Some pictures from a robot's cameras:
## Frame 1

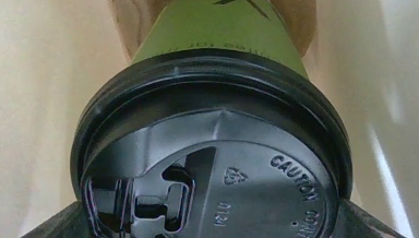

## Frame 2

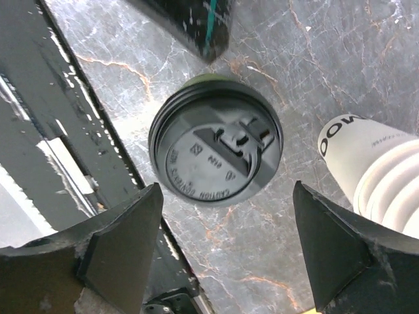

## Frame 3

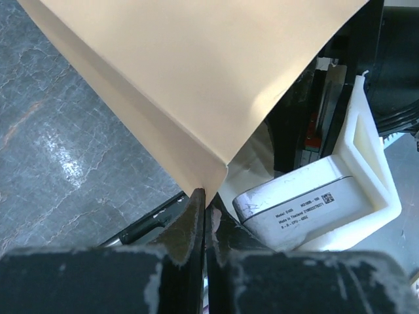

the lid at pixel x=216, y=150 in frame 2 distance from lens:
17.6 centimeters
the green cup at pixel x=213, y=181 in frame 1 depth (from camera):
13.1 centimeters
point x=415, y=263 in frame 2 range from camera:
5.0 centimeters
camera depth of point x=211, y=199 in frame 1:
13.4 centimeters
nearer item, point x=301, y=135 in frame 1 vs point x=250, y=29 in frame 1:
point x=301, y=135 in frame 1
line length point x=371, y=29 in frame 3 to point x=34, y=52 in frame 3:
29.6 centimeters
